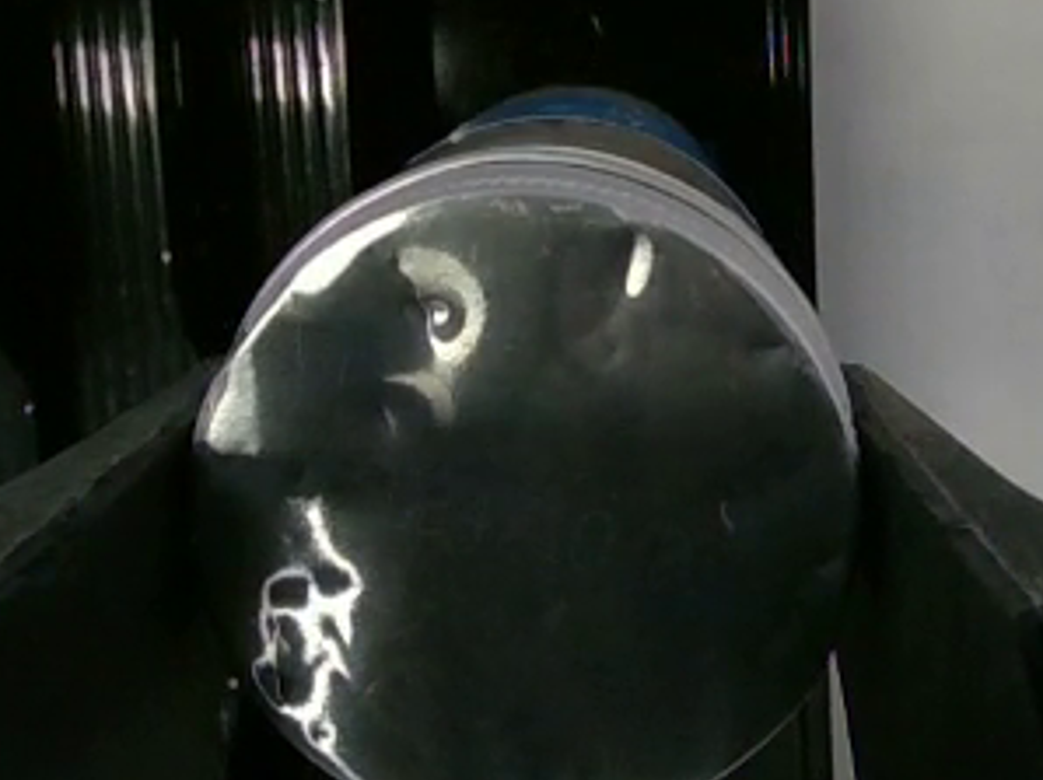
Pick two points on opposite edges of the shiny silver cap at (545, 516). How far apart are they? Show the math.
Real span ≈ 6.0 cm
Edge pixels: (336, 211), (723, 777)
Apparent span = √((723 - 336)² + (777 - 211)²) = 686 px
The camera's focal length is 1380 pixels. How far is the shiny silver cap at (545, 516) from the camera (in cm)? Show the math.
Distance from the camera = focal length · real span / apparent span = 1380 · 6.0 / 686 = 12.1 cm
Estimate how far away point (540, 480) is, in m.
0.113
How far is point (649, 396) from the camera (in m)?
0.112
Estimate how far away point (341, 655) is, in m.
0.117
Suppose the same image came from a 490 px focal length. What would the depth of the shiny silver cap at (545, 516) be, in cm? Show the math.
Distance from the camera = focal length · real span / apparent span = 490 · 6.0 / 686 = 4.3 cm
